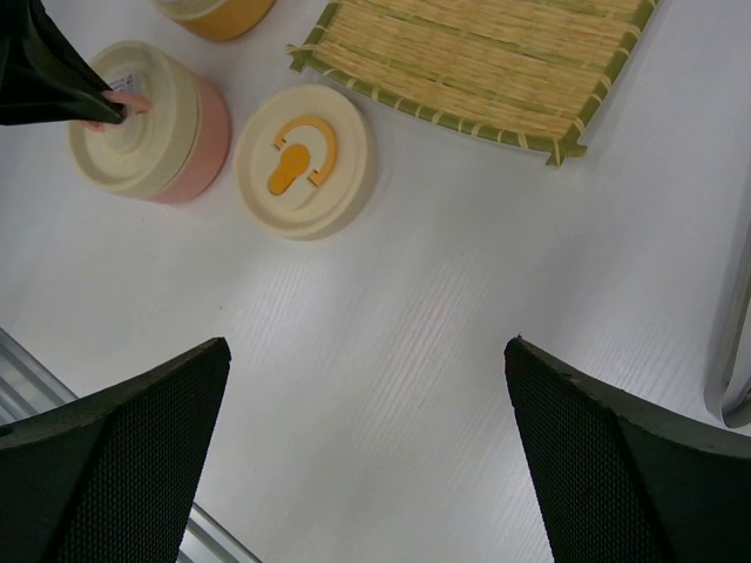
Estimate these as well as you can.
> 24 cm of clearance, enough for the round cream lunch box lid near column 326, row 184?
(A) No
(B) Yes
B
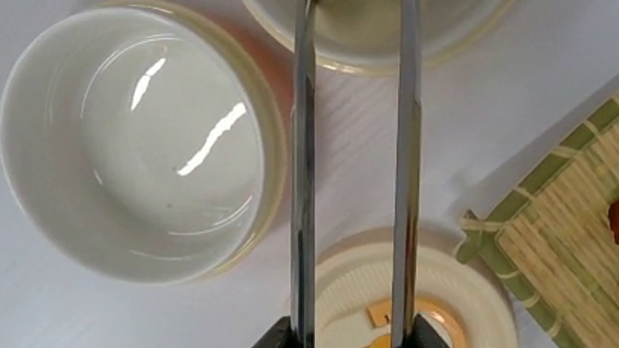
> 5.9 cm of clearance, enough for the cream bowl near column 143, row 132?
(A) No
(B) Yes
A
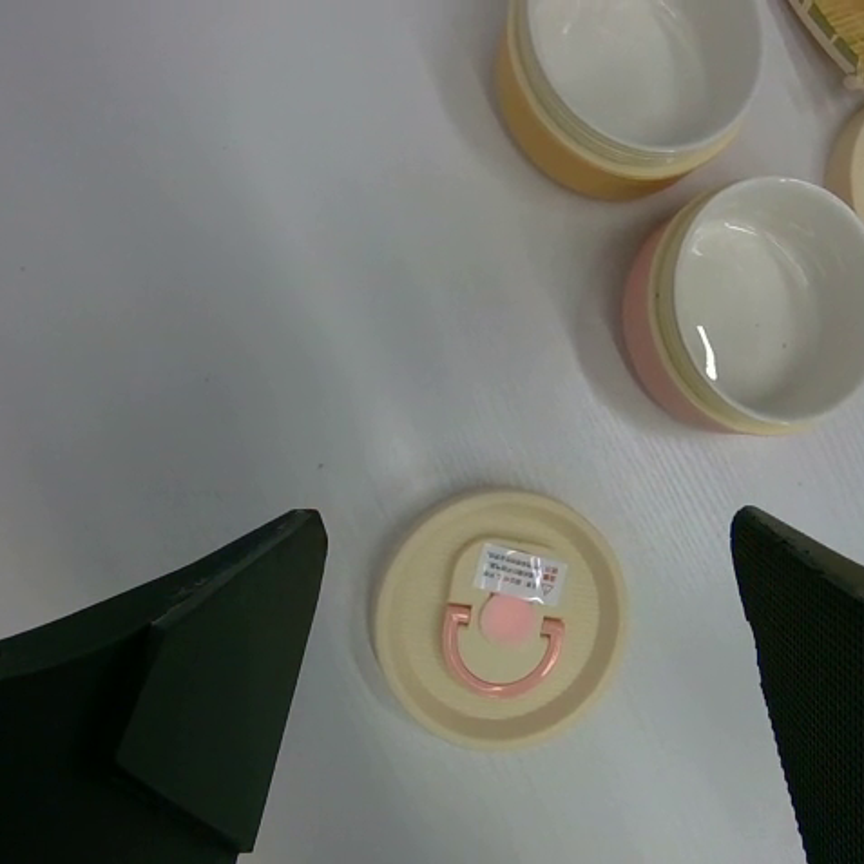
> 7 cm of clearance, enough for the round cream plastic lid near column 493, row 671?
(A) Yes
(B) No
B
